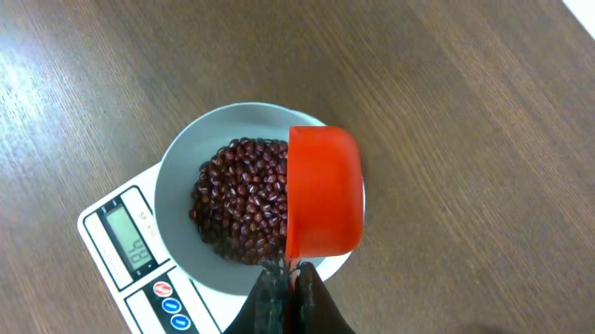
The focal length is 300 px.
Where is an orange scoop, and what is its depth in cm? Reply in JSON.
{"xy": [325, 184], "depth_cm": 10.3}
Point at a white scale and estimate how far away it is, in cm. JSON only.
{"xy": [168, 305], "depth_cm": 23.4}
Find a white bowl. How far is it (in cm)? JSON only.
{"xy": [251, 120], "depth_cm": 21.1}
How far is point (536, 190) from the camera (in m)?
0.283
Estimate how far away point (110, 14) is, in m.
0.298
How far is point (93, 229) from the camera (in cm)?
24.4
